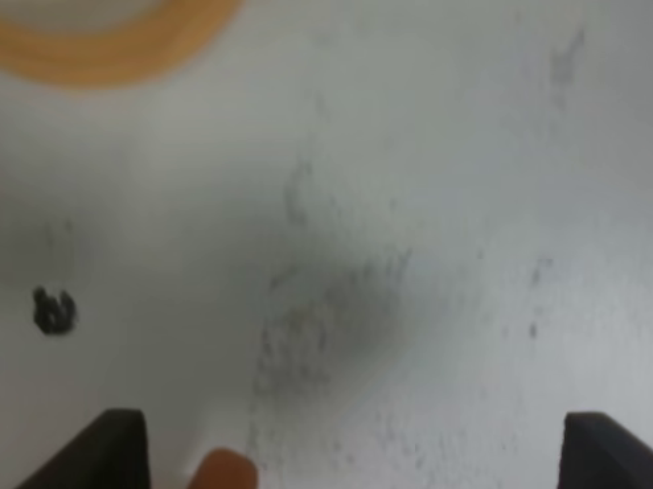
Compute the depth of point (286,136) in camera coordinates. Give it in cm.
Answer:
17.1 cm
What's the depth of point (296,114) in this frame, in cm?
Answer:
17.1 cm
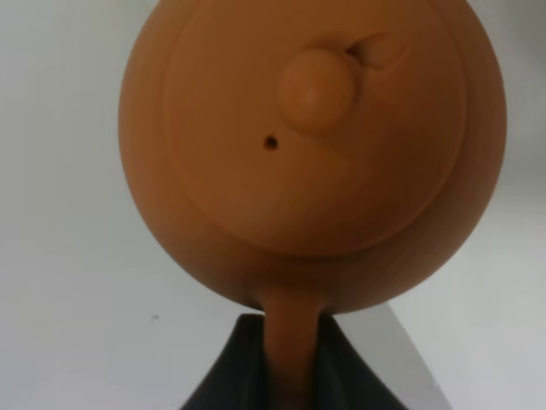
Compute the depth of point (229,357) in camera coordinates. Give it in cm.
Answer:
8.8 cm
What's the depth of point (136,360) in this frame, in cm?
Answer:
35.8 cm
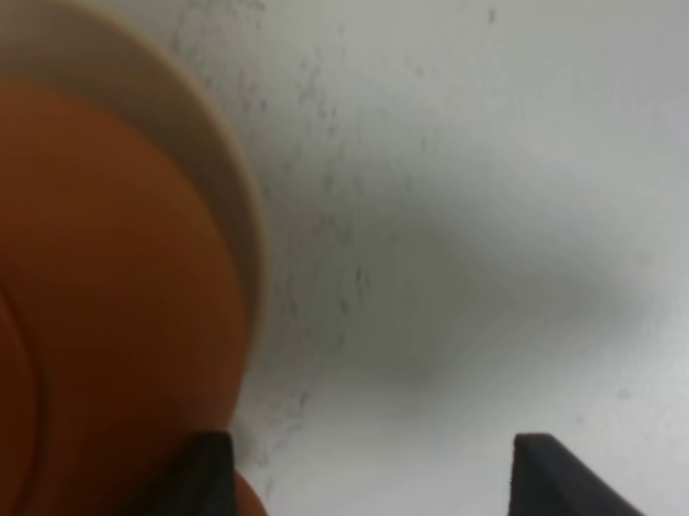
Compute the depth of point (489,125) in camera coordinates. Give it in cm.
Answer:
15.5 cm
What's the depth of point (553,201) in this frame, in cm?
Answer:
15.4 cm
